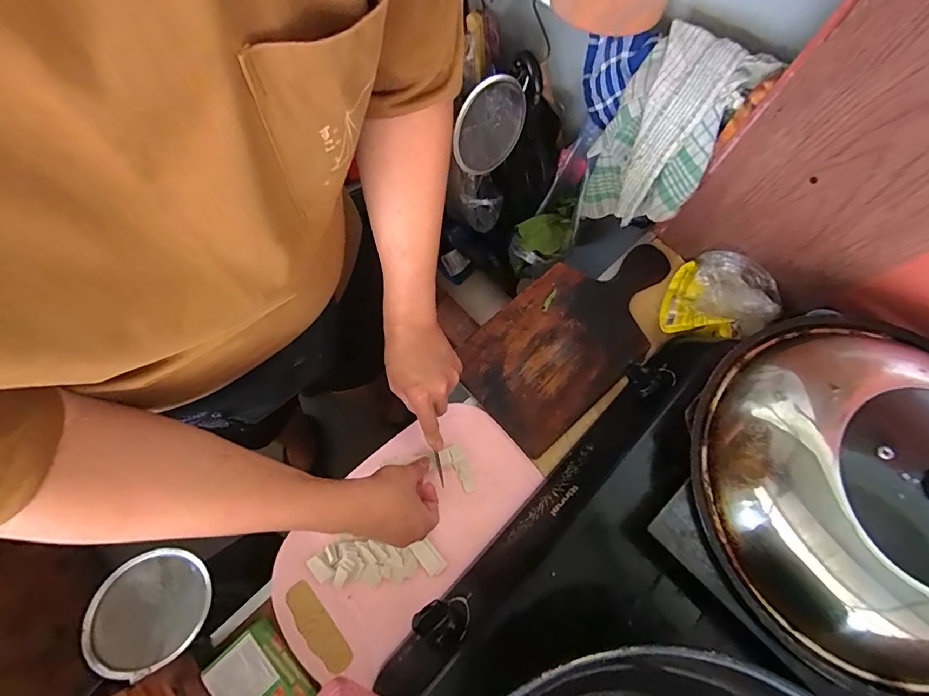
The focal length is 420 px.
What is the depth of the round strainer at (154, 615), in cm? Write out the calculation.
Edge pixels: (147, 551), (146, 676)
Actual size ≈ 13.1 cm
Size in the image = √((147 − 146)² + (676 − 551)²) = 125 px
Distance from the camera = focal length × actual size / size in the image = 420 × 13.1 / 125 = 44.0 cm
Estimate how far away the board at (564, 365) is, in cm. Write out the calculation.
Edge pixels: (488, 412), (660, 249)
Actual size ≈ 32.8 cm
Size in the image = √((660 − 488)² + (412 − 249)²) = 237 px
Distance from the camera = focal length × actual size / size in the image = 420 × 32.8 / 237 = 58.1 cm
